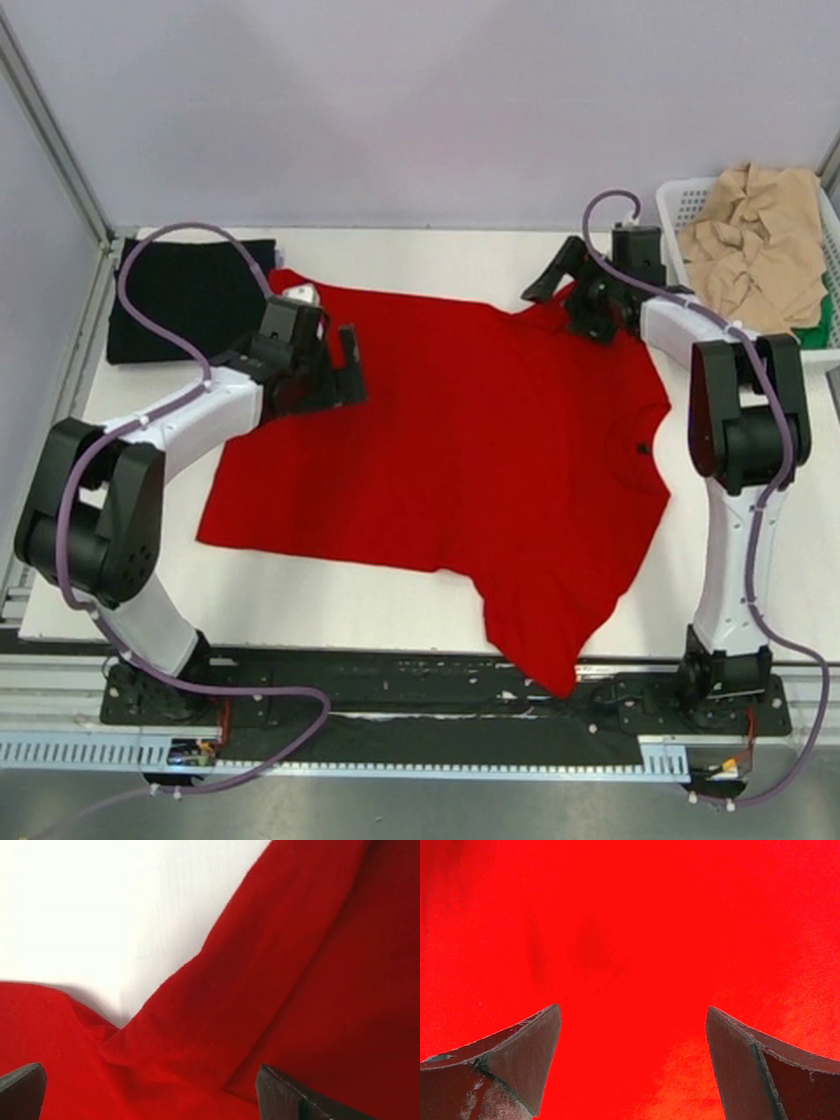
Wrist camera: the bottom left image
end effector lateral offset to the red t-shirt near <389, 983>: 89 mm right.
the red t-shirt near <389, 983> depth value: 126 mm.
